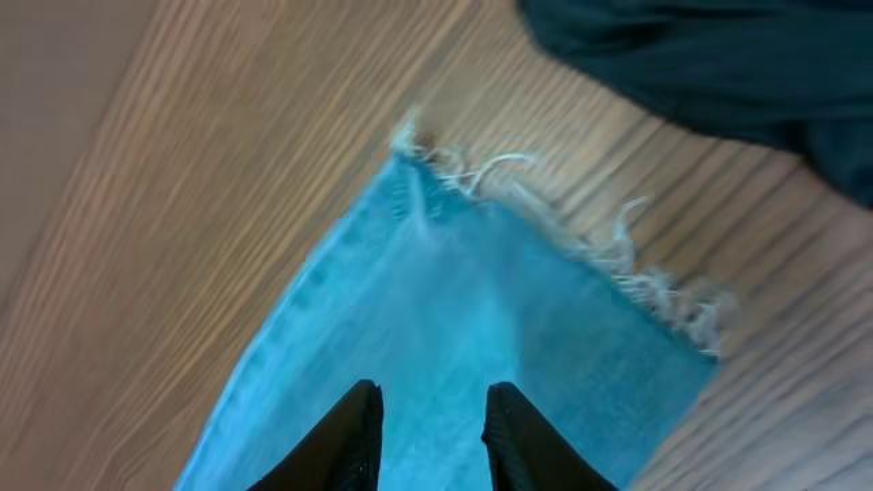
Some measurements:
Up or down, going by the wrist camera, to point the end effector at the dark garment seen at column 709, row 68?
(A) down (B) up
B
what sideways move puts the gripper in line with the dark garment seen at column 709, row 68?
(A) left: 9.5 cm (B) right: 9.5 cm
B
